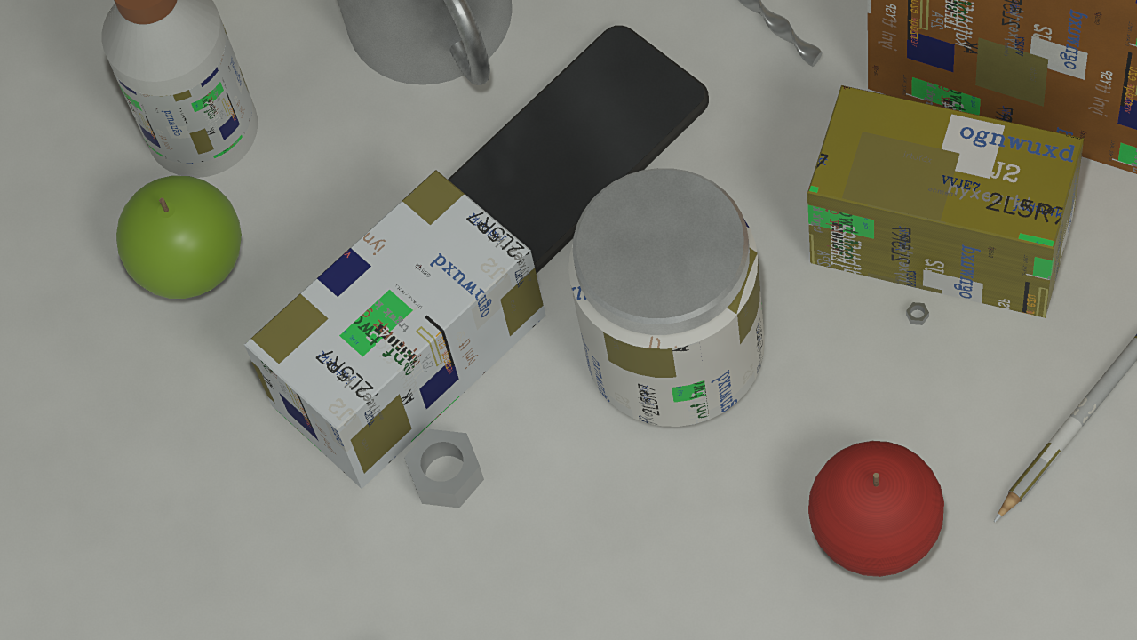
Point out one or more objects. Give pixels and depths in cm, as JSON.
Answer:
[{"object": "jar", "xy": [668, 297], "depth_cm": 127.9}]

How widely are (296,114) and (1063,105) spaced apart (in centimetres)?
39.1

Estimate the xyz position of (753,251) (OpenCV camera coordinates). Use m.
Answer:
(0.085, -0.032, 1.306)

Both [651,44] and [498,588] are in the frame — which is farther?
[651,44]

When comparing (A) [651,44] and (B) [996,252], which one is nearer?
(B) [996,252]

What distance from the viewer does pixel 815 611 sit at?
1.325 meters

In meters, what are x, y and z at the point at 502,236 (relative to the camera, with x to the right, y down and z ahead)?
(-0.031, -0.040, 1.347)

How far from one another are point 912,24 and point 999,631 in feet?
0.964

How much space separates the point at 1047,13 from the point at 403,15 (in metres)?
0.318

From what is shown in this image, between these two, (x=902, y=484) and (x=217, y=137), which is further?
(x=217, y=137)

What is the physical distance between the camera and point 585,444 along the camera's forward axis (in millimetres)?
1374

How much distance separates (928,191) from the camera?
4.374ft

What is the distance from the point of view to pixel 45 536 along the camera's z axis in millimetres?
1380

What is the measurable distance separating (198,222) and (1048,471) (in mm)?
426

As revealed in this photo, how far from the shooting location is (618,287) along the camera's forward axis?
128.3cm

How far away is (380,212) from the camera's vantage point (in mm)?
1442

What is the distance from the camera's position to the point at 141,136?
1.475 m

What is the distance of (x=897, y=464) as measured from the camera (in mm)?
1294
